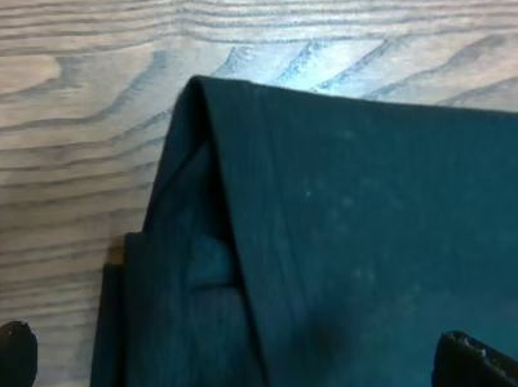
What's the remaining forward stroke to the fabric at pixel [367, 225]?
Approx. 5.4 cm
Within 1.9 cm, is the end effector aimed at the fabric at pixel [367, 225]? Return a boolean.
False
